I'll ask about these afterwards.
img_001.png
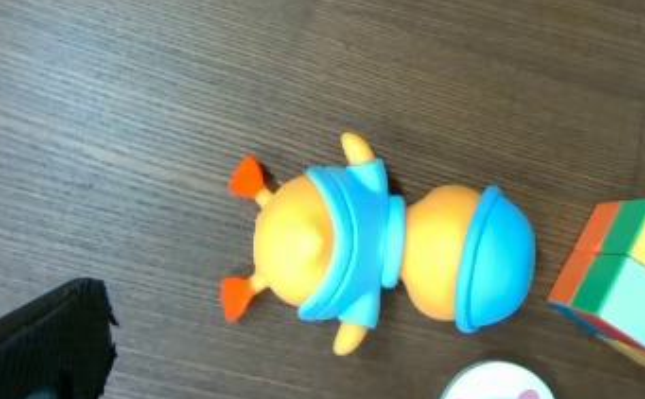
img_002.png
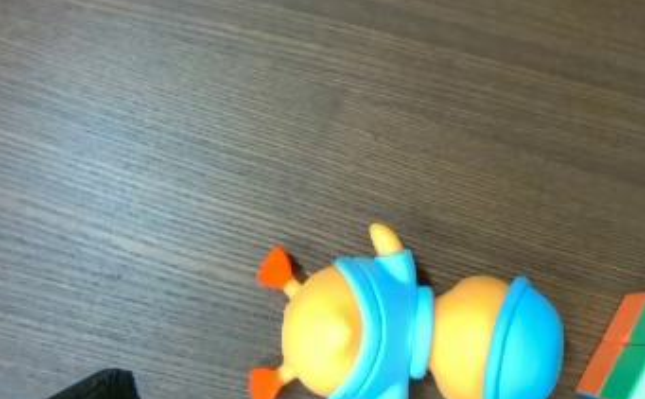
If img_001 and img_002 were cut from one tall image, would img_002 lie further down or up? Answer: Up
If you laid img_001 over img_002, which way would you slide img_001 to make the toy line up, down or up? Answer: Down
